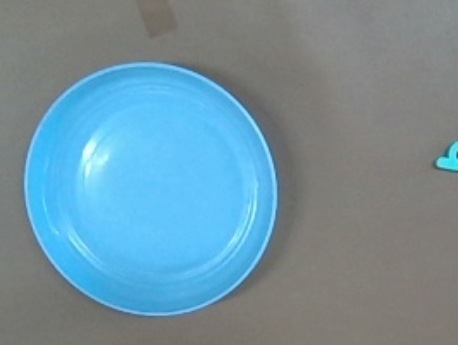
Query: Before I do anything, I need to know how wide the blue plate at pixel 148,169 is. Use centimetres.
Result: 19.5 centimetres
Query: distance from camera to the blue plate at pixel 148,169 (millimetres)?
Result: 536 millimetres
